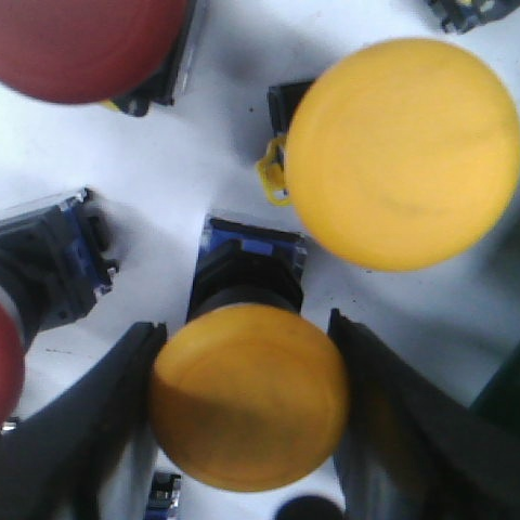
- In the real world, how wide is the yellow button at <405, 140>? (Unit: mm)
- 38 millimetres wide.
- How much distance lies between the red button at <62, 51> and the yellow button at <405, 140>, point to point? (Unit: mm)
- Estimated: 54 millimetres.
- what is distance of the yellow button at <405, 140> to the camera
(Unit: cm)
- It's 8.4 centimetres away.
